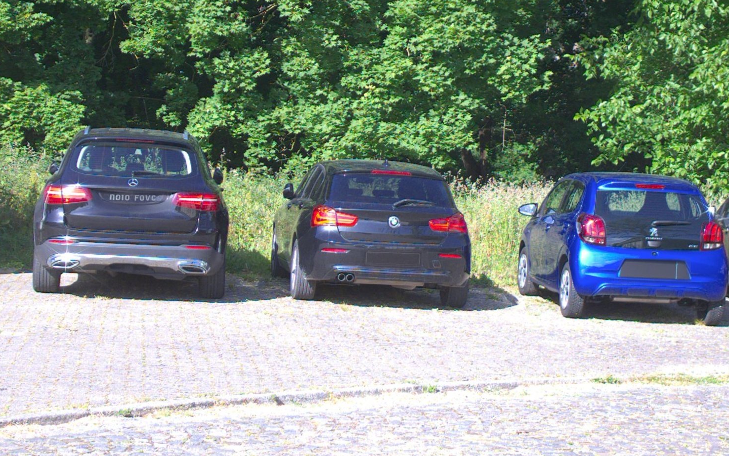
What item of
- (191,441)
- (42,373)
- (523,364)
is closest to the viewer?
(191,441)

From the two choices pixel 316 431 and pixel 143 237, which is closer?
pixel 316 431

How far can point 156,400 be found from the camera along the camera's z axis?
33.0 ft

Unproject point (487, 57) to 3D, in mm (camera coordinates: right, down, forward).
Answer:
(2084, -2887, 28839)

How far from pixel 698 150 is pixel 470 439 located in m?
20.4

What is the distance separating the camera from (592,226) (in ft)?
54.6

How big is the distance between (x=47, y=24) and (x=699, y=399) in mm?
19228

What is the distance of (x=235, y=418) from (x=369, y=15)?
2514cm

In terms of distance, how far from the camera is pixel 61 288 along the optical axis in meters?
16.5

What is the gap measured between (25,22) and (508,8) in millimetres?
8204

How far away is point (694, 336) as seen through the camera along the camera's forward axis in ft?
52.2

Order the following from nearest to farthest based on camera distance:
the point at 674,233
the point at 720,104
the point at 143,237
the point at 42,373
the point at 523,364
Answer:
the point at 42,373
the point at 523,364
the point at 143,237
the point at 674,233
the point at 720,104

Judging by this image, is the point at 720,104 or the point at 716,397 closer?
the point at 716,397

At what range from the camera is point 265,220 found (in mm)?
21578

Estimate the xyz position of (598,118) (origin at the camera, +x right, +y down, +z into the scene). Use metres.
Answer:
(4.90, -2.27, 35.49)

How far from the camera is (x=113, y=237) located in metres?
15.6

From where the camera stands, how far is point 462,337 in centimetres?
1454

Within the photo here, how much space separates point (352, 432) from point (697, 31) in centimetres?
1948

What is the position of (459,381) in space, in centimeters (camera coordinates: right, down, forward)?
(66, 106, 1180)

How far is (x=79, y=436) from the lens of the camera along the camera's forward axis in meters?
9.05

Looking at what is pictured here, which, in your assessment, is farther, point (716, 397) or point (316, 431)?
point (716, 397)

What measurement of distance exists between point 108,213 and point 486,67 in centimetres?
1415

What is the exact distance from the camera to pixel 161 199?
52.1 ft
